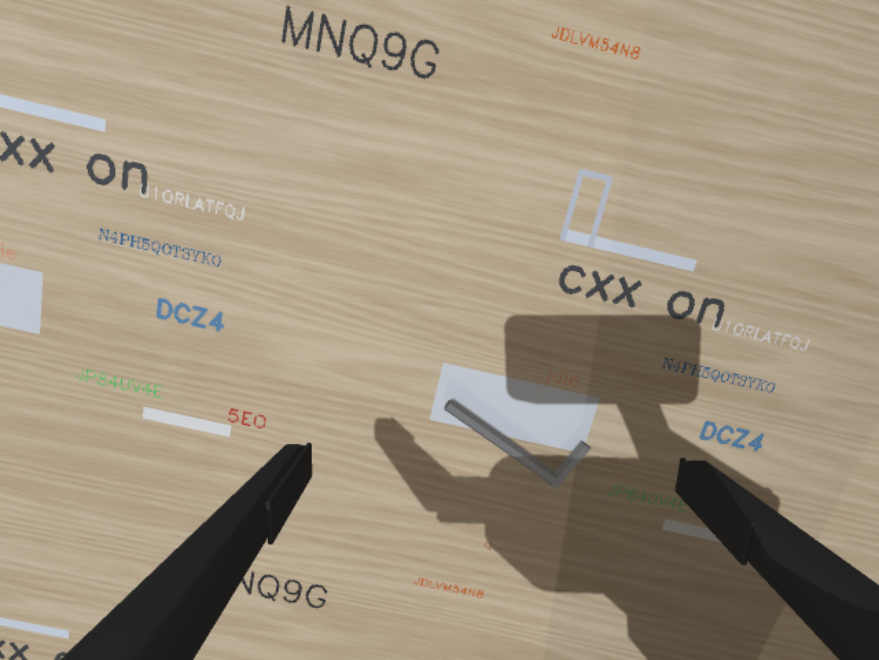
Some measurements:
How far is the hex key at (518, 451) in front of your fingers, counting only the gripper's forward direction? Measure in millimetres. approx. 48 mm
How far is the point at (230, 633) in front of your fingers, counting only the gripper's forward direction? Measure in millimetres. approx. 49 mm
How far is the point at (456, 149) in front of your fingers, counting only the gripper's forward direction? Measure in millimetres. approx. 55 mm
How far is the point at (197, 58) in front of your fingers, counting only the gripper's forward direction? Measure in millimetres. approx. 54 mm
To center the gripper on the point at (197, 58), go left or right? left
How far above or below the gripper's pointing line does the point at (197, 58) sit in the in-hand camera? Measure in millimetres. up: 126 mm
